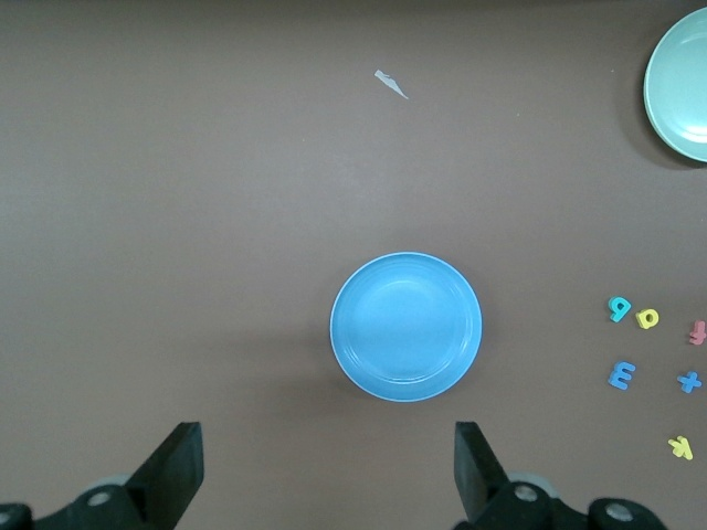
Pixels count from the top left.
### Distance of the blue plate located at <405, 314> from the lens, in centimetres?
~57.1 cm

### How much lateral travel brings the tool tip in line with the blue plate located at <405, 314>, in centimetres?
right: 7.5 cm

